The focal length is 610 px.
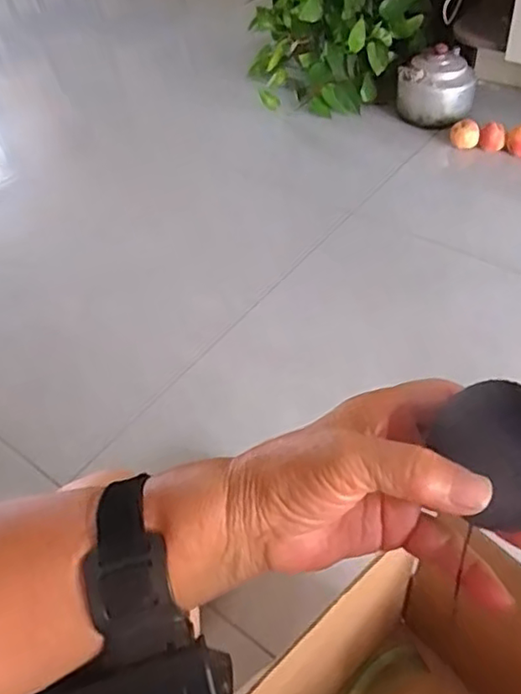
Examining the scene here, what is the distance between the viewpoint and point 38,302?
1545 mm

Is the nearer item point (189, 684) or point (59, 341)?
point (189, 684)

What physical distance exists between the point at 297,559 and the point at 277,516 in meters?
0.03

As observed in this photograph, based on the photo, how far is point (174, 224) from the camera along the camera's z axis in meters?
1.58

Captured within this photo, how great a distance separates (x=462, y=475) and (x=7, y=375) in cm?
141.7

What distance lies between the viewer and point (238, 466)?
11.78 inches

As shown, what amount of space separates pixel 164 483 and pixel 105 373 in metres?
1.24

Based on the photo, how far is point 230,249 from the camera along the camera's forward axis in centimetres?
156.8

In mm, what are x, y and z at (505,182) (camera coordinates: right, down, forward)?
(576, -386, 1362)

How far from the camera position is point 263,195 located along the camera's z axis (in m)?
1.57

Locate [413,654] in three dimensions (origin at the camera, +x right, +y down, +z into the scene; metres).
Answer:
(0.177, 0.351, 0.723)

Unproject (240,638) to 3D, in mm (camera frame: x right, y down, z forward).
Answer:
(-23, 353, 784)

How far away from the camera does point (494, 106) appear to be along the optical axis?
162.9 cm

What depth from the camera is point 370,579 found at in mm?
534

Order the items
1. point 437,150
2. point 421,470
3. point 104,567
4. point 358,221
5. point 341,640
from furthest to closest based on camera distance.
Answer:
point 437,150 > point 358,221 > point 341,640 > point 104,567 > point 421,470

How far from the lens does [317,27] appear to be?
1.52 meters

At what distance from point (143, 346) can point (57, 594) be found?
1269 millimetres

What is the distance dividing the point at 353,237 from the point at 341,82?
23.05 inches

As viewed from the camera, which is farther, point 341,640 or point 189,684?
point 341,640

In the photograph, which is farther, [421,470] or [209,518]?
[209,518]

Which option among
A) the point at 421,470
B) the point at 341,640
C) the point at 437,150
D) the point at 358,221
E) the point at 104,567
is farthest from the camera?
the point at 437,150

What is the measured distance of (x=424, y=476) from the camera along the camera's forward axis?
25.3 cm

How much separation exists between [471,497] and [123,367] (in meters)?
1.32
